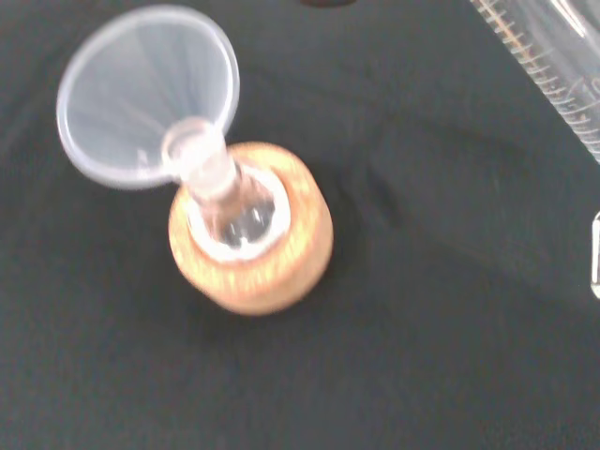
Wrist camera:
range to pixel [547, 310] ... 261 millimeters
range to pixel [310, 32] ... 362 millimeters
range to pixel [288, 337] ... 285 millimeters
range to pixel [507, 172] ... 293 millimeters
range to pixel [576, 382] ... 246 millimeters
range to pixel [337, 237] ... 301 millimeters
